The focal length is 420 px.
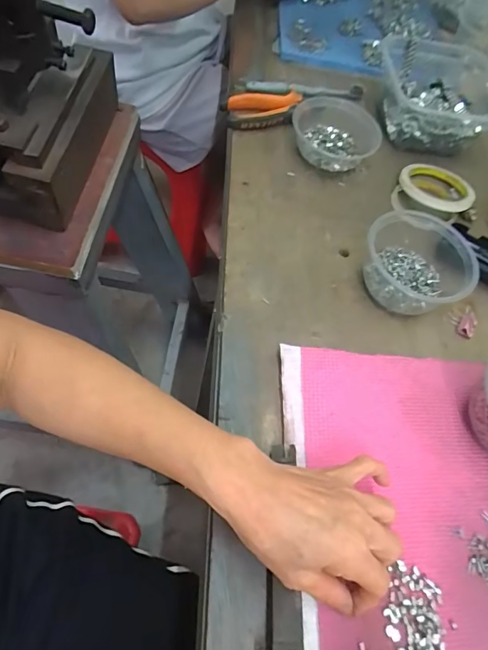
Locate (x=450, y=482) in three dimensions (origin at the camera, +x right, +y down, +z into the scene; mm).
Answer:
(182, 139, 370)

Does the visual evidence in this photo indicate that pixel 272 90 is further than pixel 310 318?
Yes

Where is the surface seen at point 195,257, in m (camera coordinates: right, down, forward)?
(-0.147, -0.206, 1.267)

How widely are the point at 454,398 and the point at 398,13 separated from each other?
75.9 cm

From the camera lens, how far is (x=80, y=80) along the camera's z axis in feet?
1.55

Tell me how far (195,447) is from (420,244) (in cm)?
37.4

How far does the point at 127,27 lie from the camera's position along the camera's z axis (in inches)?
29.11

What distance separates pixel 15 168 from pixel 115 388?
0.906 feet

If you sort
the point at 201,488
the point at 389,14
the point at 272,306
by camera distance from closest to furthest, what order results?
the point at 201,488, the point at 272,306, the point at 389,14

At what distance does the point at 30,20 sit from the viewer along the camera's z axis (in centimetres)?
39.4

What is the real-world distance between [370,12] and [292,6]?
0.14 meters

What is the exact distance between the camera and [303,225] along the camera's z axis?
49.5cm

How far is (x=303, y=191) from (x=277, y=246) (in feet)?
0.35

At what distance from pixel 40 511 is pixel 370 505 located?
14.44 inches

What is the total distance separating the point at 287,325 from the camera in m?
0.43

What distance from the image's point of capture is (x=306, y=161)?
0.55 metres

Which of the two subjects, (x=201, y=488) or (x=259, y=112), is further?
(x=259, y=112)

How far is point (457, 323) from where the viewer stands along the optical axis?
1.525ft

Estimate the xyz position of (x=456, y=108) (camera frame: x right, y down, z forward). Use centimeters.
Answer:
(29.2, -29.8, 57.5)

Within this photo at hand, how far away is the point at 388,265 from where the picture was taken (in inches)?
18.48

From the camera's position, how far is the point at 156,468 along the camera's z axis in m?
0.29

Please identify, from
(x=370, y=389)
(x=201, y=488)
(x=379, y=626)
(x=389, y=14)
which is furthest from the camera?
(x=389, y=14)

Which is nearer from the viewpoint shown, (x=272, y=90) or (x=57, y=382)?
(x=57, y=382)
